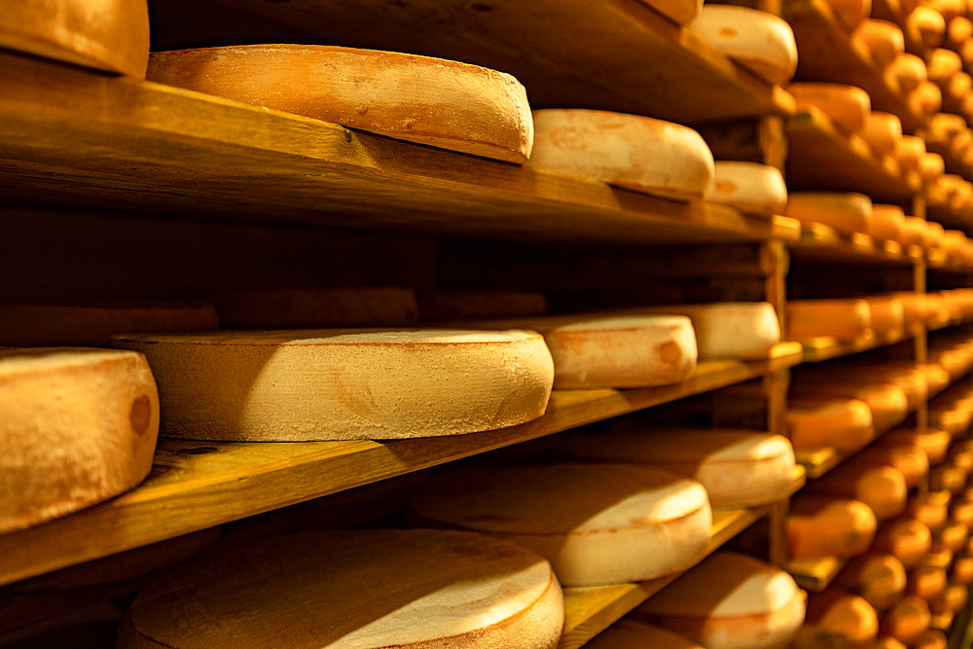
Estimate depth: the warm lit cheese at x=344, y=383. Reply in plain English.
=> It's roughly 86.8 cm from the lens.
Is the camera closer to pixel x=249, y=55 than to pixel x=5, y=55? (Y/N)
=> N
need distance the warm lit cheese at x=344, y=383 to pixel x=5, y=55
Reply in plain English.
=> Looks like 31.2 cm.
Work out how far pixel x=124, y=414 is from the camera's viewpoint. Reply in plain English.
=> About 75.3 cm.
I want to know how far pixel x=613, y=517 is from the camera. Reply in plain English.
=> Roughly 110.5 cm from the viewpoint.
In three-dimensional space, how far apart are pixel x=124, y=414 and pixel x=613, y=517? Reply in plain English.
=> Roughly 50.4 cm in a straight line.
